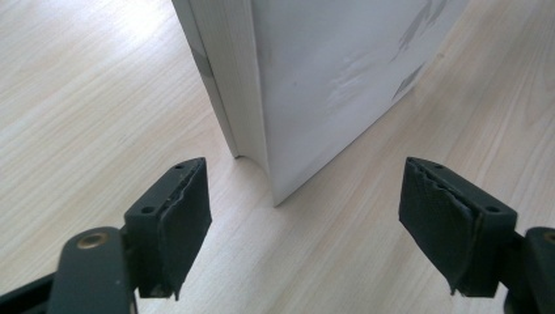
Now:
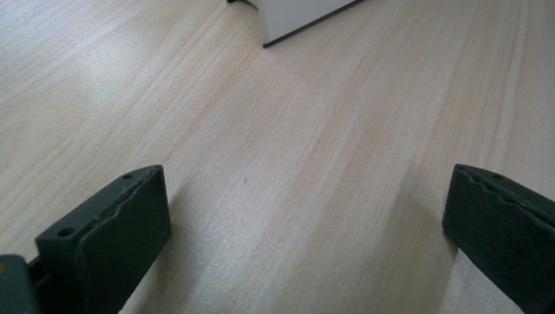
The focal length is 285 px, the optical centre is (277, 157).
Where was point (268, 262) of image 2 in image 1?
[319, 259]
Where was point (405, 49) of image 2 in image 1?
[419, 133]
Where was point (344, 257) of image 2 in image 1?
[361, 262]
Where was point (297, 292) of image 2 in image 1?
[333, 277]
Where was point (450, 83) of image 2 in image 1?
[446, 162]
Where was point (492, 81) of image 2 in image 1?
[474, 164]
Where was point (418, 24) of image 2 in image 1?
[432, 115]
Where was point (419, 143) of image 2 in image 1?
hidden
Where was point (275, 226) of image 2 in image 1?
[324, 240]
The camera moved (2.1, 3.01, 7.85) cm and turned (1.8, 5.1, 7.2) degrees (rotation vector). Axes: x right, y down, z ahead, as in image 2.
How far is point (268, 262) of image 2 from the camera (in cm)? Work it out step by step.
Match in image 1: (319, 259)
Lens distortion: small
With the camera's turn undone = (319, 259) rotated by (-1.8, -5.1, -7.2) degrees = (307, 263)
Disparity in x = 307 − 268 = 39 px
Pixels from centre = 307 − 277 = 30 px
Depth = (focal length × move right − pixels from centre × move ahead) ÷ disparity = (285 × 2.1 − 30 × 7.85) ÷ 39 = (598.5 − 235.5) ÷ 39 = 363 ÷ 39 = 9.3 cm
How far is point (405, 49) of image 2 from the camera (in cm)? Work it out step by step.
Match in image 1: (419, 133)
Lens distortion: small
With the camera's turn undone = (419, 133) rotated by (-1.8, -5.1, -7.2) degrees = (385, 127)
Disparity in y = 127 − 49 = 78 px
Pixels from centre = 127 − 157 = -30 px
Depth = (focal length × move down − pixels from centre × move ahead) ÷ disparity = (285 × 3.01 − (-30) × 7.85) ÷ 78 = (857.85 − (-235.5)) ÷ 78 = 1093.35 ÷ 78 = 14.0 cm
